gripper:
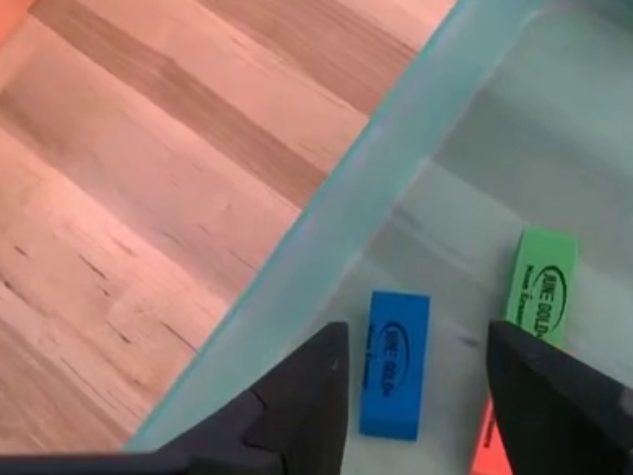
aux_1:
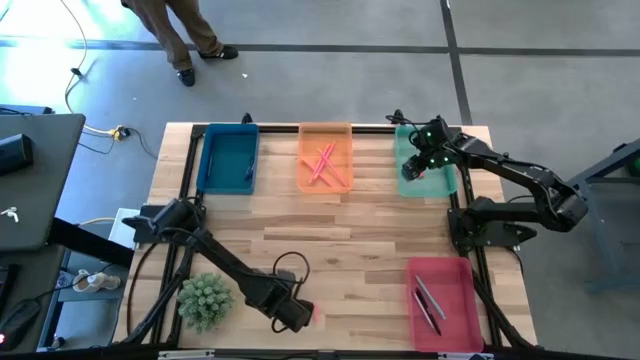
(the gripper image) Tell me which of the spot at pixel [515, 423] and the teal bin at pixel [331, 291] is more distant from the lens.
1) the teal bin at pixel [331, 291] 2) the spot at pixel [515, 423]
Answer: 1
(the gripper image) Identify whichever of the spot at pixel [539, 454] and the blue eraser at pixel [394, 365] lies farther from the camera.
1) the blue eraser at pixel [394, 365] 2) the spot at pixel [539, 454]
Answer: 1
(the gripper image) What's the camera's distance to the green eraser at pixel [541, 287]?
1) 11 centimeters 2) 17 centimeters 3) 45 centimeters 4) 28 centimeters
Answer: 2
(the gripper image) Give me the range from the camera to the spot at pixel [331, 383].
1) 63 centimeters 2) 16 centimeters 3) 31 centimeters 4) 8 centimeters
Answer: 4
